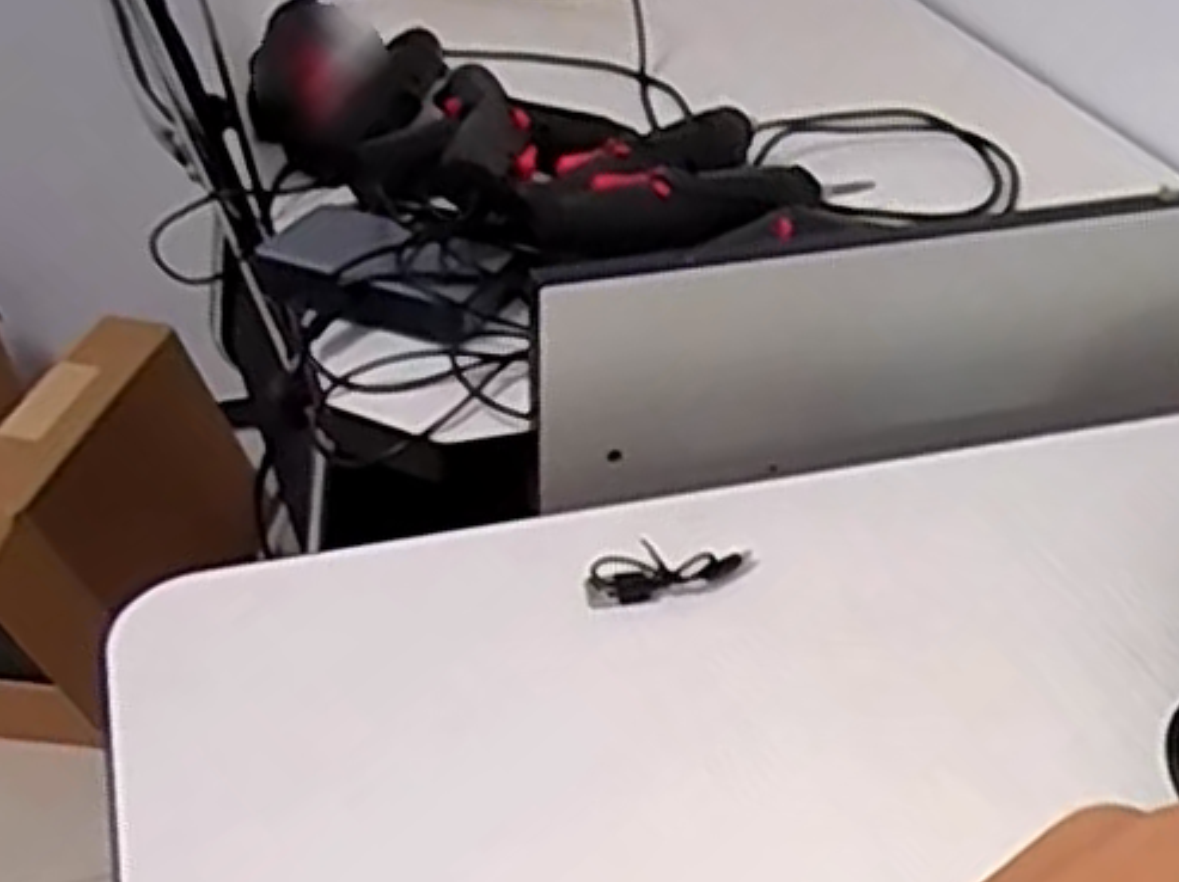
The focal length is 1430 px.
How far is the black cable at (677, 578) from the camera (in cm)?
59.0
